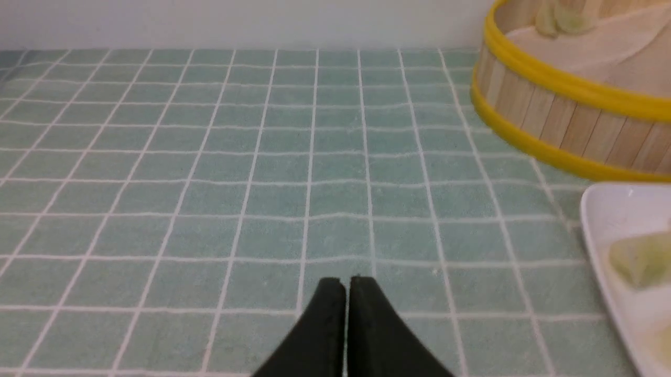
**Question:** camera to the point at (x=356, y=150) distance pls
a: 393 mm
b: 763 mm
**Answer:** a

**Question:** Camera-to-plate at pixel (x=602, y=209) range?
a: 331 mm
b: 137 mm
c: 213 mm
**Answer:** a

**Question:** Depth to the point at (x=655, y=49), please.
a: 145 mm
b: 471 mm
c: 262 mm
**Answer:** b

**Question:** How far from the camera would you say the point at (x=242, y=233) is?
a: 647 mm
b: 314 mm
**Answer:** b

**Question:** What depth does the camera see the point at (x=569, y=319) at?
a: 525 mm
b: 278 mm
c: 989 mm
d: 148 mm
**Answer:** b

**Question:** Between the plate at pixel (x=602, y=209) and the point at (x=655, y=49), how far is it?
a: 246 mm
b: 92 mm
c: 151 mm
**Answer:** a

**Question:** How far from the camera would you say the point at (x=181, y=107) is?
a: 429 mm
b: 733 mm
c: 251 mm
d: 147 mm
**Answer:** a

